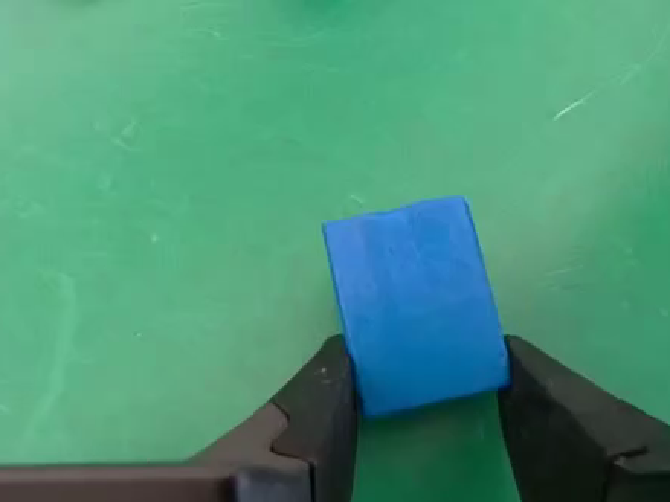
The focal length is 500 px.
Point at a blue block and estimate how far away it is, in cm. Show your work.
Location: (425, 336)
Edge pixels: (394, 209), (439, 401)
Apparent size = sqrt((439 - 394)^2 + (401 - 209)^2) = 197 px
Physical size ≈ 3.8 cm
Distance = focal length * physical size / apparent size = 500 * 3.8 / 197 = 9.6 cm
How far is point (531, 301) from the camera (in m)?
0.116
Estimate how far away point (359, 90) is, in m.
0.129
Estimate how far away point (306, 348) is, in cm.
11.0
